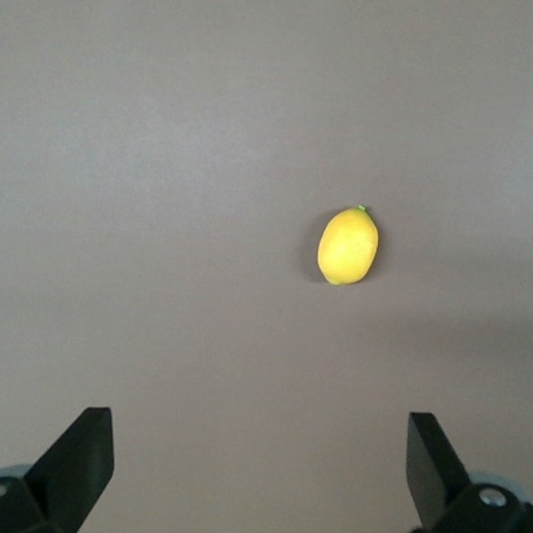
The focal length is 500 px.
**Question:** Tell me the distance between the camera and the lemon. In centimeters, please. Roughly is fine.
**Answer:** 54

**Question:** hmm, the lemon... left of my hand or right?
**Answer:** right

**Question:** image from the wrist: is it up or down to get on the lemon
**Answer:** up

